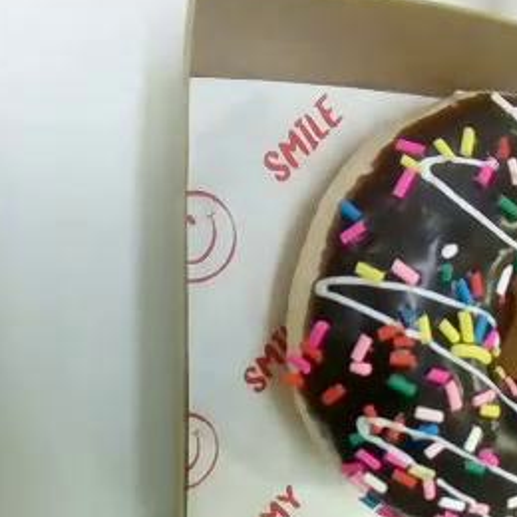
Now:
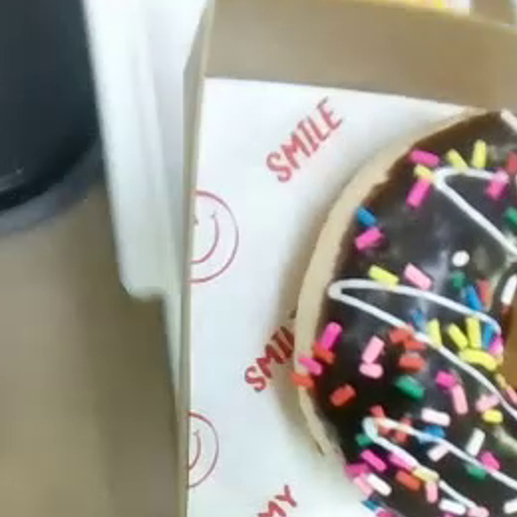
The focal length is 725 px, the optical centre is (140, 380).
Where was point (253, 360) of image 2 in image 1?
moved
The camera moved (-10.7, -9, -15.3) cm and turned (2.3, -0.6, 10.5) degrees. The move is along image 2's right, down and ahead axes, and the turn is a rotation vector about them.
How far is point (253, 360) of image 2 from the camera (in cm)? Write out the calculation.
Match in image 1: it moved, so can't triangulate
Depth by eye ≈ 15.9 cm
